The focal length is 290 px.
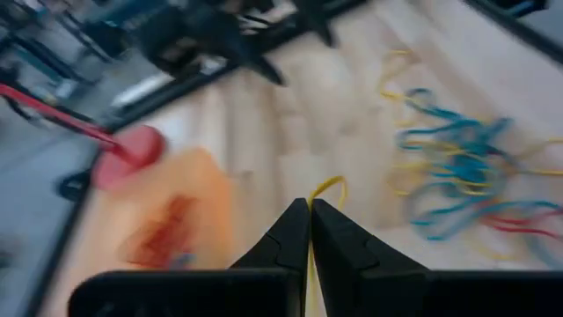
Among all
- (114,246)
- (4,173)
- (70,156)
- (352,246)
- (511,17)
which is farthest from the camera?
(4,173)

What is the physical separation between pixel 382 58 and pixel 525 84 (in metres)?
0.17

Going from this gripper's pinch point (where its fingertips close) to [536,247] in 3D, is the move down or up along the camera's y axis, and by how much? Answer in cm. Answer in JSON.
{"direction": "down", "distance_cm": 4.6}

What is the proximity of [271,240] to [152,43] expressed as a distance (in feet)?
0.64

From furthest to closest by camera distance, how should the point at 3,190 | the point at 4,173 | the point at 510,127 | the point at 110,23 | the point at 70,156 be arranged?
the point at 4,173, the point at 3,190, the point at 70,156, the point at 110,23, the point at 510,127

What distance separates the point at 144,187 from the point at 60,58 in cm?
438.2

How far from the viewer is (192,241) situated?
0.36m

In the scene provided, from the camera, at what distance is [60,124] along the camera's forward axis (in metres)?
0.49

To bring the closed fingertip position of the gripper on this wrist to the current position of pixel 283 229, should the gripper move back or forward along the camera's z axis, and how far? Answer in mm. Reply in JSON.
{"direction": "back", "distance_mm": 32}

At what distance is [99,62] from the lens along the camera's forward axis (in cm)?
379.5

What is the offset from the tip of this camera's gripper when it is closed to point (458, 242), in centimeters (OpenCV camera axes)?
(13.5, 4.9, 12.5)

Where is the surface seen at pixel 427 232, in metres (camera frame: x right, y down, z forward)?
(0.127, 0.063, 0.250)

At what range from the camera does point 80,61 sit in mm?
3747

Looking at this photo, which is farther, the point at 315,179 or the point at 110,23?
the point at 110,23

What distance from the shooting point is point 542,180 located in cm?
23.4

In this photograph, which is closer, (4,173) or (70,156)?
(70,156)

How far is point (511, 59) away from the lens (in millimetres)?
315

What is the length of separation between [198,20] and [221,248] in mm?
234

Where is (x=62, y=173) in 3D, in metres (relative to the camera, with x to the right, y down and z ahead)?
(-2.129, 0.113, 2.703)

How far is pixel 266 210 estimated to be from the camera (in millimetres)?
343

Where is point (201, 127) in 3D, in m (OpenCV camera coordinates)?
(-0.151, -0.062, 0.517)

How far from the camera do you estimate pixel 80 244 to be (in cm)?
46.8

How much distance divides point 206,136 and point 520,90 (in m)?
0.43

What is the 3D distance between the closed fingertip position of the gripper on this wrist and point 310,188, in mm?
225

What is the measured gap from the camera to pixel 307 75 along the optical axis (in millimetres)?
464

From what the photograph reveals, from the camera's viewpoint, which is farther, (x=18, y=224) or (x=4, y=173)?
(x=4, y=173)

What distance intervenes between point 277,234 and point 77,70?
469.2 cm
